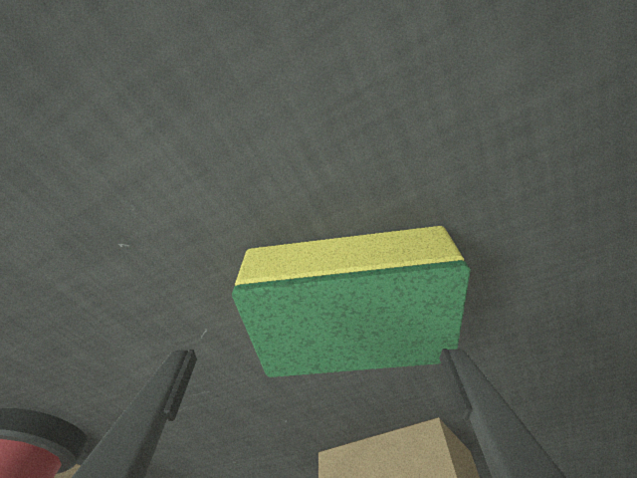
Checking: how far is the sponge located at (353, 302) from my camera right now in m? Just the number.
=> 0.141
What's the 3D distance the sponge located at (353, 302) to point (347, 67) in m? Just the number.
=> 0.098
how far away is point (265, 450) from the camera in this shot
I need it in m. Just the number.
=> 0.311
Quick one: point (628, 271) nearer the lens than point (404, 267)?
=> no
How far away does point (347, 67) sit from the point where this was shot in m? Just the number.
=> 0.118
